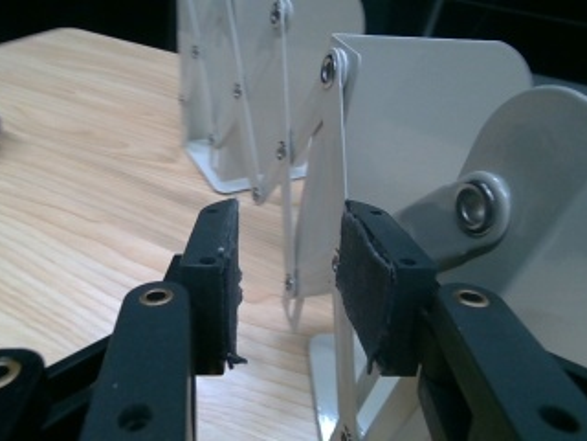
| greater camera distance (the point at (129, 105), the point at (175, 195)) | point at (129, 105) |
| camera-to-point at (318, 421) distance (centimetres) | 19 |
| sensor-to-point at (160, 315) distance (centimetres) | 6 |
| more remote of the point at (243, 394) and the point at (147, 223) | point at (147, 223) |
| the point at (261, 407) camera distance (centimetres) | 19 |
